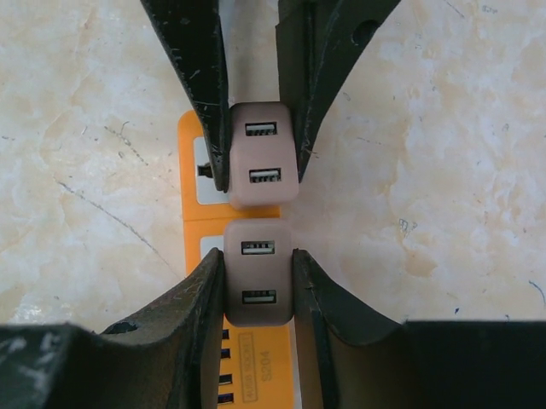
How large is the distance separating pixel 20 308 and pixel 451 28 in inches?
12.08

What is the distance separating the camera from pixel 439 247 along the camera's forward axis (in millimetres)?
229

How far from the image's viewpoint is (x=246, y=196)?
14.0 centimetres

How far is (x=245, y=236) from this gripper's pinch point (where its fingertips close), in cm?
1.9

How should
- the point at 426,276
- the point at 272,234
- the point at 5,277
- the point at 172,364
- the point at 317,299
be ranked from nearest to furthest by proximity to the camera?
the point at 172,364, the point at 317,299, the point at 272,234, the point at 5,277, the point at 426,276

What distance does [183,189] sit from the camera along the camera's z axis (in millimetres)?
178

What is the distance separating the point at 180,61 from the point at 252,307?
8.5cm

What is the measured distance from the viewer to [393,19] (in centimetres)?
23.2

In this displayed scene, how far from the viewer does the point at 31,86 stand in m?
0.204

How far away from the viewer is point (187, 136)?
0.181 meters

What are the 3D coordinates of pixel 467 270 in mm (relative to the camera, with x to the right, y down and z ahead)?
(123, 42, 230)

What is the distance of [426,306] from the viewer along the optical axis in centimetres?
22.6

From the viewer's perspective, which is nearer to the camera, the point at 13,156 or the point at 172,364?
the point at 172,364

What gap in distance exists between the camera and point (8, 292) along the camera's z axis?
0.197 m

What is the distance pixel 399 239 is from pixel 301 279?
0.433 ft

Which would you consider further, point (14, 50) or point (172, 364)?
point (14, 50)

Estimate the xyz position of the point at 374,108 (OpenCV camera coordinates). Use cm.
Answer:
(6.3, -5.9, 22.8)

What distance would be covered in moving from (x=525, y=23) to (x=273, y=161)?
0.733 ft

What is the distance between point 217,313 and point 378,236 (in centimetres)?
13.9

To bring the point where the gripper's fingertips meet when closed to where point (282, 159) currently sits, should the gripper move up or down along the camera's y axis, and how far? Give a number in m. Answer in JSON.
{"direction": "up", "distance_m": 0.039}

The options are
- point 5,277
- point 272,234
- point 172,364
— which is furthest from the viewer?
point 5,277

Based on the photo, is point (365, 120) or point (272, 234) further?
point (365, 120)

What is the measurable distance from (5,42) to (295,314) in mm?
216

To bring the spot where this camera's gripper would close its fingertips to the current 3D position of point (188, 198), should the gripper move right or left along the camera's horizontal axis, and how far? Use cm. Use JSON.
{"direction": "left", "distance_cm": 3.7}

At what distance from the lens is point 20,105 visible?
0.202 metres

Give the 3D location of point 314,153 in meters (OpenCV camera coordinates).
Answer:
(0.025, -0.030, 0.222)

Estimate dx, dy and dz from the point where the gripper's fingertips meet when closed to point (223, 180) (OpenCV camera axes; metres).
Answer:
(-0.017, -0.031, 0.003)
